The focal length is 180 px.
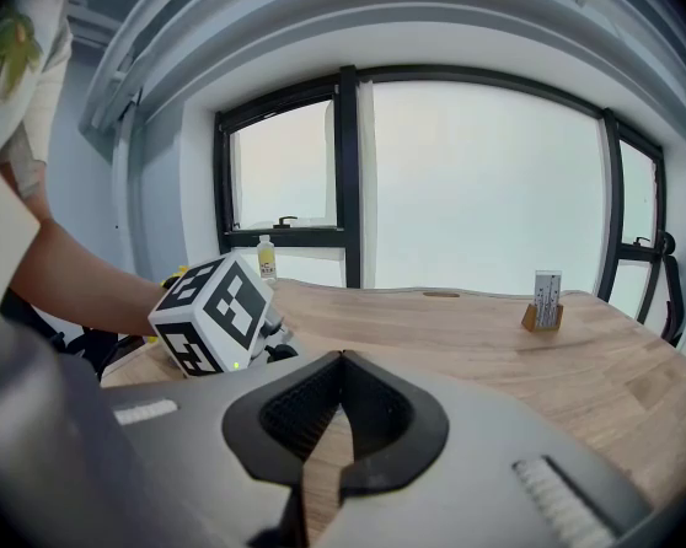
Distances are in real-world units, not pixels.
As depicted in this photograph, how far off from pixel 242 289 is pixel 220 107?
143.1 centimetres

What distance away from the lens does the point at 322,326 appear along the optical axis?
0.442 metres

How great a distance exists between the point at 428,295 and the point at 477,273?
494 millimetres

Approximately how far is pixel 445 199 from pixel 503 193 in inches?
11.97

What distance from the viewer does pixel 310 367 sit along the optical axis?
0.085m

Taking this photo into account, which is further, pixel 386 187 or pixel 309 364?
pixel 386 187

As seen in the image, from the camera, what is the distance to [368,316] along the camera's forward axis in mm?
482

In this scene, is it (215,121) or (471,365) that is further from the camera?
(215,121)

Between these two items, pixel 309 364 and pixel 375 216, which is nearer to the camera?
pixel 309 364

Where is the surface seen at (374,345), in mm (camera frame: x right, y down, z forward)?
(64, 147, 366)

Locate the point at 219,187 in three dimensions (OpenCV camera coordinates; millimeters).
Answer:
(-806, -552, 997)

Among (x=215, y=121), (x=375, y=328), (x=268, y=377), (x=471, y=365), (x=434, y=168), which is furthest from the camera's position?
(x=215, y=121)

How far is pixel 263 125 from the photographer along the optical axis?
0.872 m

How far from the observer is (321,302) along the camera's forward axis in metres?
0.561

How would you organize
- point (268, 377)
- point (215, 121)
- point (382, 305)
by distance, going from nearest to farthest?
point (268, 377), point (382, 305), point (215, 121)

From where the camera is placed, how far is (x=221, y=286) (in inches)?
4.63

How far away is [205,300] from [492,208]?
1073mm

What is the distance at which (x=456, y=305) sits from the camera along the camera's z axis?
0.500 meters

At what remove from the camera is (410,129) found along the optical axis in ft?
2.343

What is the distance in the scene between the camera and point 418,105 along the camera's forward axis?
0.658 m

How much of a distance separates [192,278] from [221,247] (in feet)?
3.980

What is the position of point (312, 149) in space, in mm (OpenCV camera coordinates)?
(-162, -664, 858)

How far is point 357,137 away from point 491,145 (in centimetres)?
65.6
